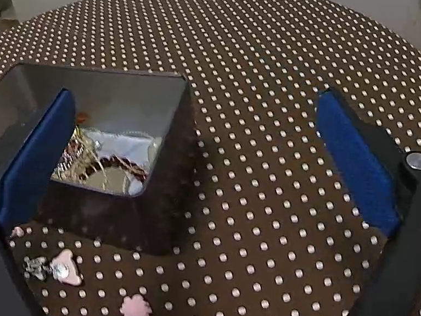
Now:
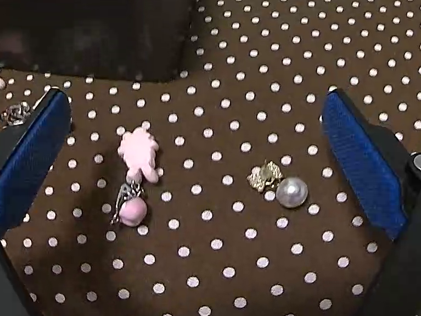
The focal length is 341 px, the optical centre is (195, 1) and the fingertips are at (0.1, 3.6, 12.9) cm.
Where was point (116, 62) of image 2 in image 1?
[120, 231]
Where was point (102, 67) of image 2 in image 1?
[109, 233]
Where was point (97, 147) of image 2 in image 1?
[104, 302]
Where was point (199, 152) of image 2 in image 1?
out of view
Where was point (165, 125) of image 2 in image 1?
[158, 293]
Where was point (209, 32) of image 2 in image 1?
[201, 210]
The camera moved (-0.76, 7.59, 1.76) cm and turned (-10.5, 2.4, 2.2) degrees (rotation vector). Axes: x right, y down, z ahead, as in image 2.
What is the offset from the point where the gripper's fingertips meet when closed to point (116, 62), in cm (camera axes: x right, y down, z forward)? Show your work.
Match in image 1: (120, 231)
Lens distortion: too large to triangulate
Estimated depth: about 15.4 cm
Right of the camera = (x - centre x) * depth / focal length = (116 - 195) * 15.4 / 341 = -3.6 cm
Down from the camera = (y - centre y) * depth / focal length = (62 - 1) * 15.4 / 341 = 2.8 cm
From the fingertips = (right, down, depth) - fingertips = (-3.6, 2.8, 15.4) - (0.1, 3.6, 12.9) = (-3.7, -0.8, 2.5) cm
Between the fingers? no
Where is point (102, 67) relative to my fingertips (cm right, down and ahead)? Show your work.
Match in image 1: (109, 233)
Lens distortion: too large to triangulate
Estimated depth: about 15.8 cm
Right of the camera: about -4.5 cm
Down from the camera: about 3.2 cm
From the fingertips = (right, down, depth) - fingertips = (-4.5, 3.2, 15.8) - (0.1, 3.6, 12.9) = (-4.6, -0.4, 2.9) cm
Between the fingers? no
